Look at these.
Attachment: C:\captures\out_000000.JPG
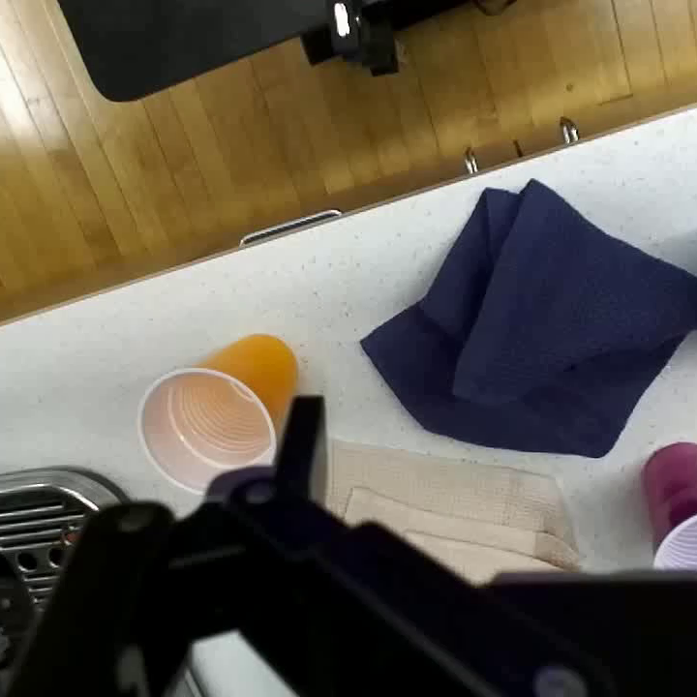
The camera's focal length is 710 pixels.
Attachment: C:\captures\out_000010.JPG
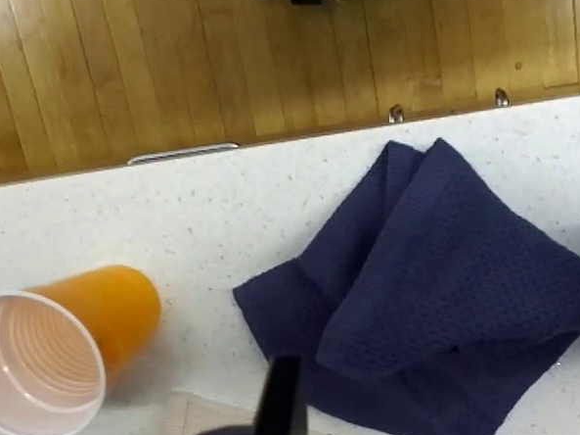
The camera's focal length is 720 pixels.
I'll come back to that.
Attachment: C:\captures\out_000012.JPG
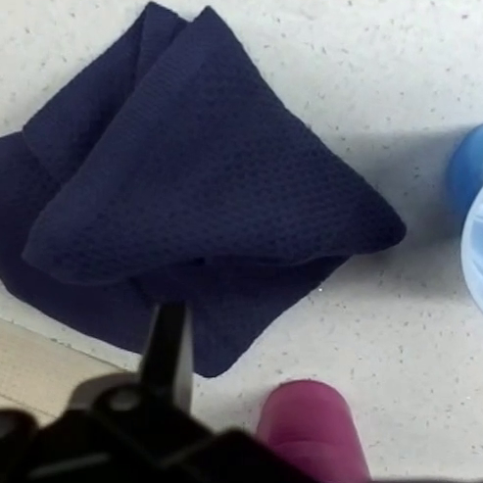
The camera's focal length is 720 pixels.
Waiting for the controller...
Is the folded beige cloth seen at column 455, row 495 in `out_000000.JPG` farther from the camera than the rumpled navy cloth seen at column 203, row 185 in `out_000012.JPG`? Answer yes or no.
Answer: yes
